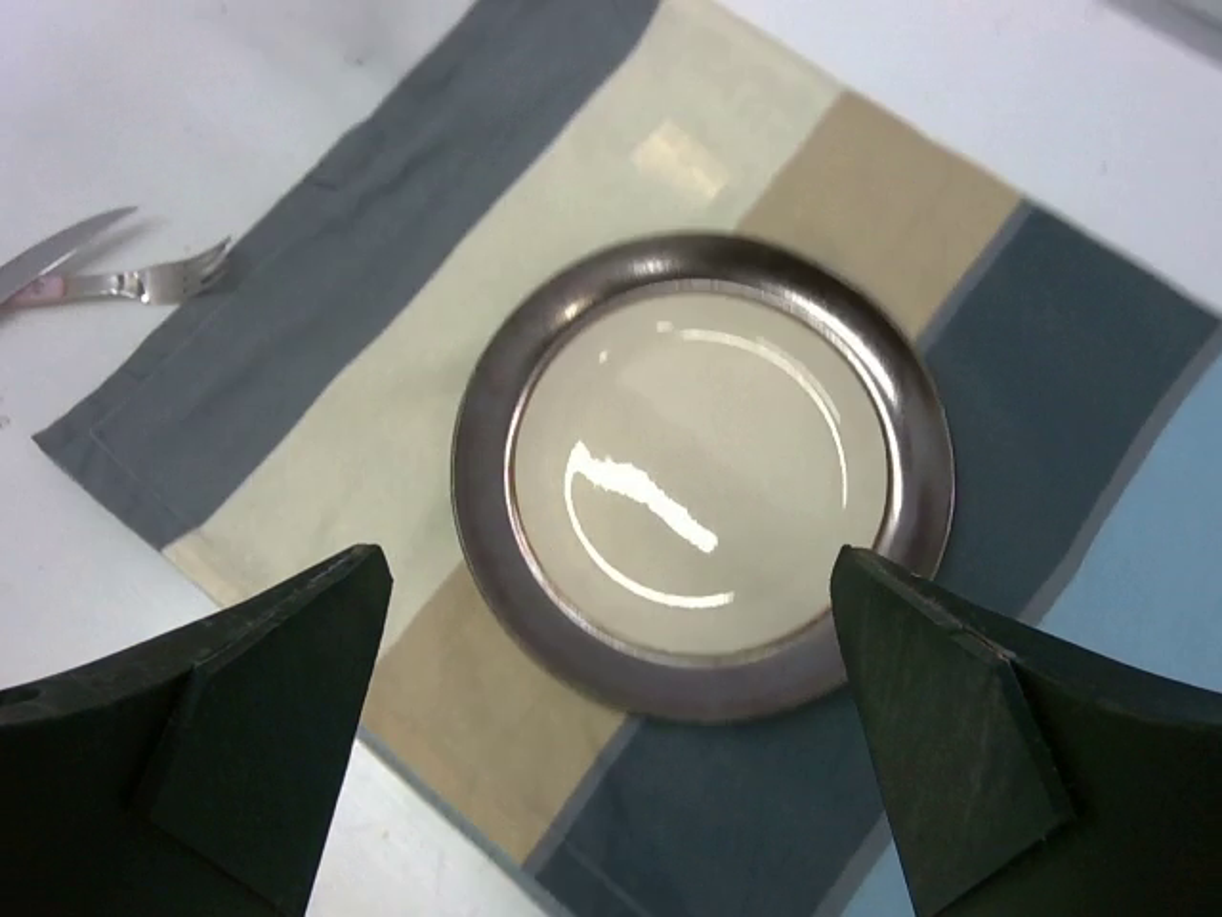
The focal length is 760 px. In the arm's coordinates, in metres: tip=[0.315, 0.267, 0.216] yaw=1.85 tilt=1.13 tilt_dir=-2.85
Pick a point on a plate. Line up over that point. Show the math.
Plate: at (705, 469)
Spot straight below the gripper: (619, 622)
Gap right in the image ≈ 0.040 m
Gap up in the image ≈ 0.070 m
Image right, in the arm's axes = (cos(yaw), sin(yaw)) = (cos(1.85), sin(1.85)) = (-0.276, 0.961)
Image up, in the arm's axes = (-sin(yaw), cos(yaw)) = (-0.961, -0.276)
Move = gap right × image right + gap up × image up = 0.040 × (-0.276, 0.961) + 0.070 × (-0.961, -0.276) = (-0.078, 0.019) m
New position = tip + move = (0.315, 0.267) + (-0.078, 0.019) = (0.237, 0.286) m
Distance to move = √((-0.078)² + 0.019²) = 0.080 m
Lined up before moving (within 0.02 m)? 0.080 ≥ 0.02, so no
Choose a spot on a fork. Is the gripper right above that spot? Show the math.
Fork: at (163, 277)
Spot straight below the gripper: (619, 622)
Gap right in the image ≈ -0.244 m
Gap up in the image ≈ 0.181 m
Image right, in the arm's axes = (cos(yaw), sin(yaw)) = (cos(1.85), sin(1.85)) = (-0.276, 0.961)
Image up, in the arm's axes = (-sin(yaw), cos(yaw)) = (-0.961, -0.276)
Move = gap right × image right + gap up × image up = -0.244 × (-0.276, 0.961) + 0.181 × (-0.961, -0.276) = (-0.107, -0.284) m
New position = tip + move = (0.315, 0.267) + (-0.107, -0.284) = (0.208, -0.017) m
Distance to move = √((-0.107)² + (-0.284)²) = 0.303 m
Lined up (within 0.02 m)? 0.303 ≥ 0.02, so no
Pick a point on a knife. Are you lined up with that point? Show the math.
Knife: at (58, 251)
Spot straight below the gripper: (619, 622)
Gap right in the image ≈ -0.306 m
Gap up in the image ≈ 0.198 m
Image right, in the arm's axes = (cos(yaw), sin(yaw)) = (cos(1.85), sin(1.85)) = (-0.276, 0.961)
Image up, in the arm's axes = (-sin(yaw), cos(yaw)) = (-0.961, -0.276)
Move = gap right × image right + gap up × image up = -0.306 × (-0.276, 0.961) + 0.198 × (-0.961, -0.276) = (-0.106, -0.349) m
New position = tip + move = (0.315, 0.267) + (-0.106, -0.349) = (0.209, -0.082) m
Distance to move = √((-0.106)² + (-0.349)²) = 0.365 m
Lined up (within 0.02 m)? 0.365 ≥ 0.02, so no
